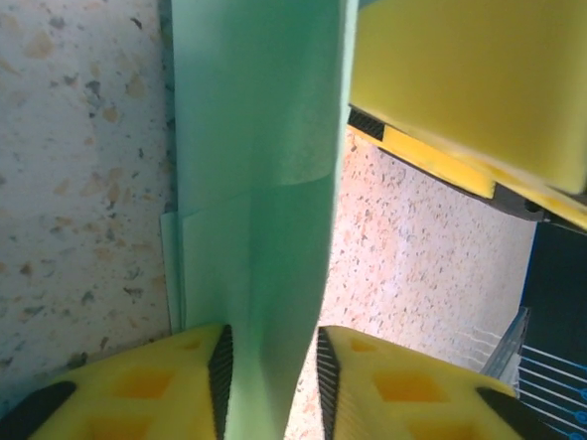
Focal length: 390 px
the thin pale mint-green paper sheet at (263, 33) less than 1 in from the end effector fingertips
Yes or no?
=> no
